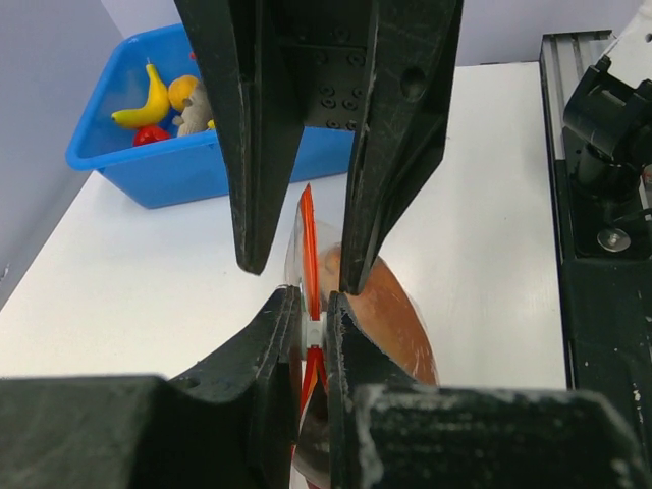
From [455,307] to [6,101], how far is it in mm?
674

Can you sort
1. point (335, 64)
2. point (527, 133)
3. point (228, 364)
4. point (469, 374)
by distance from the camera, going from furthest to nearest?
point (527, 133), point (469, 374), point (335, 64), point (228, 364)

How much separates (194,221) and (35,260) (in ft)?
0.82

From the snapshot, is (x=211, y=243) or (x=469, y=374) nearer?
(x=469, y=374)

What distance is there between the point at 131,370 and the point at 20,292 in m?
0.24

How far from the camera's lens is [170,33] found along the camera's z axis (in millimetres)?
708

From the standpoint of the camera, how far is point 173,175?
577 millimetres

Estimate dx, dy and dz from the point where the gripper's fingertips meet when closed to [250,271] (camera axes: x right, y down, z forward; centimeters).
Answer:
(-2.8, -0.7, 3.2)

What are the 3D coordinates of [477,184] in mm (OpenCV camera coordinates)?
(187, -74, 545)

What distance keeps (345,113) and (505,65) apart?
0.58 m

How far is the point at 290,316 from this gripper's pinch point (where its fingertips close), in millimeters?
34

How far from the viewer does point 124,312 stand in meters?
0.55

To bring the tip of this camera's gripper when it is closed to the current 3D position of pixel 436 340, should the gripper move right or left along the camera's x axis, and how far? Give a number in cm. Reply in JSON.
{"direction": "right", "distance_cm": 11.5}

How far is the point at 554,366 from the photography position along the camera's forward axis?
40.2 centimetres

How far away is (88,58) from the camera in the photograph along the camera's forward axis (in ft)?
2.51

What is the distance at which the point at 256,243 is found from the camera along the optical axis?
0.18 metres

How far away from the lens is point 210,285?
547 millimetres

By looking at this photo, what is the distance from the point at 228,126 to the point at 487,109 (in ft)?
1.80

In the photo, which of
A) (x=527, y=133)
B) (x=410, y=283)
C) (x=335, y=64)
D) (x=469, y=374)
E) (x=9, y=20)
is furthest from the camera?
(x=9, y=20)

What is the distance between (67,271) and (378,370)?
25.55 inches

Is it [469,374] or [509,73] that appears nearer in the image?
[469,374]

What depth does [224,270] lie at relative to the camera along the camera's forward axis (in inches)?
21.83

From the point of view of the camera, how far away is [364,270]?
0.540 feet

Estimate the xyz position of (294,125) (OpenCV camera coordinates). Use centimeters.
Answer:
(-1.4, -5.3, 19.8)

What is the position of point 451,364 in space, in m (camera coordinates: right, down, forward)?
(0.122, 0.116, 0.425)

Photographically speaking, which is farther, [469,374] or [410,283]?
[410,283]

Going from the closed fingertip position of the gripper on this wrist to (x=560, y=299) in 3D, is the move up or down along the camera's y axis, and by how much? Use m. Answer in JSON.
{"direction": "down", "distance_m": 0.037}
